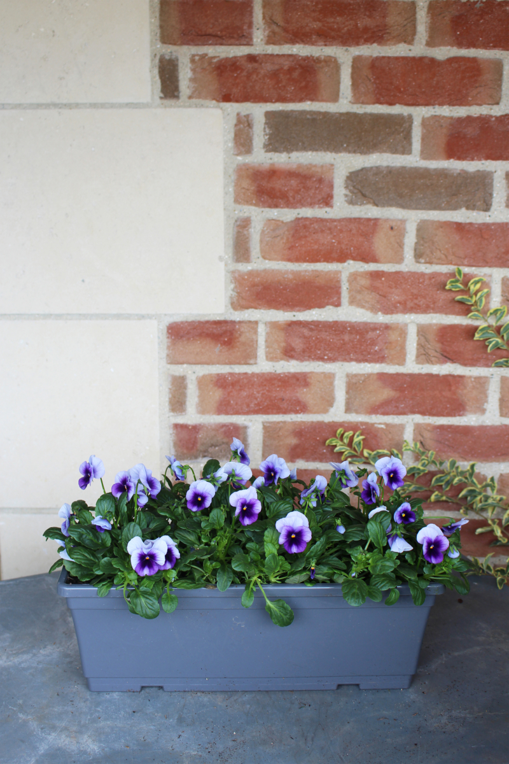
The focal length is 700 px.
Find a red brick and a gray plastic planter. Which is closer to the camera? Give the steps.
Red brick: at (265, 77), depth ≈ 103.3 cm
Gray plastic planter: at (247, 640), depth ≈ 85.0 cm
Depths: 85.0 < 103.3
Closer to the camera: gray plastic planter
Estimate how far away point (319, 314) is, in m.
1.085
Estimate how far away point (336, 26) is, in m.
1.022
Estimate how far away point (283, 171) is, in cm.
105.3
